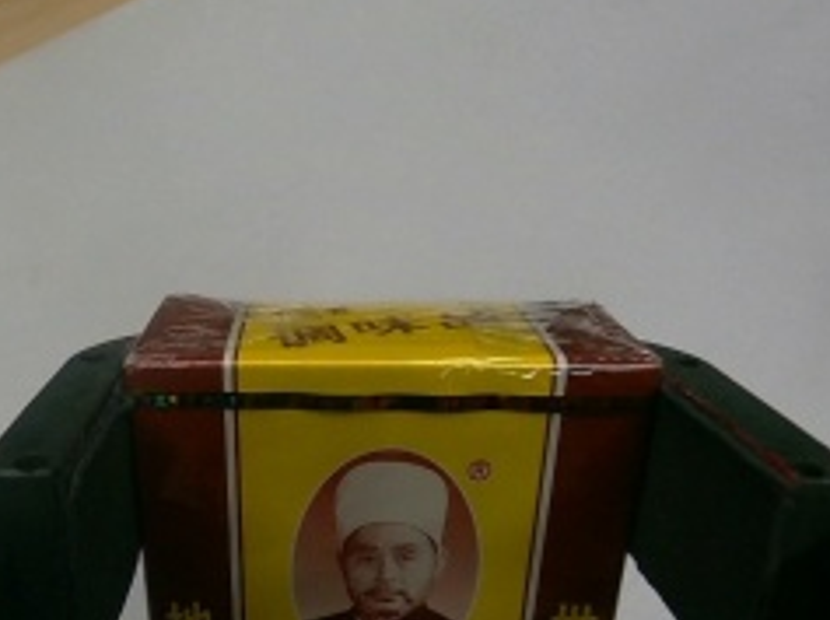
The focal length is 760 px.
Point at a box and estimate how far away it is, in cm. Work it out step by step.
Pixel: (390, 450)
Endpoints: (145, 532), (628, 532)
Span in pixels = 628 − 145 = 483 px
True span ≈ 5.2 cm
Distance from the camera = focal length × true span ÷ span in pixels = 760 × 5.2 ÷ 483 = 8.2 cm
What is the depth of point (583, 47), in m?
0.339
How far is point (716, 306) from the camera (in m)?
0.263
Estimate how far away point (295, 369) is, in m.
0.076
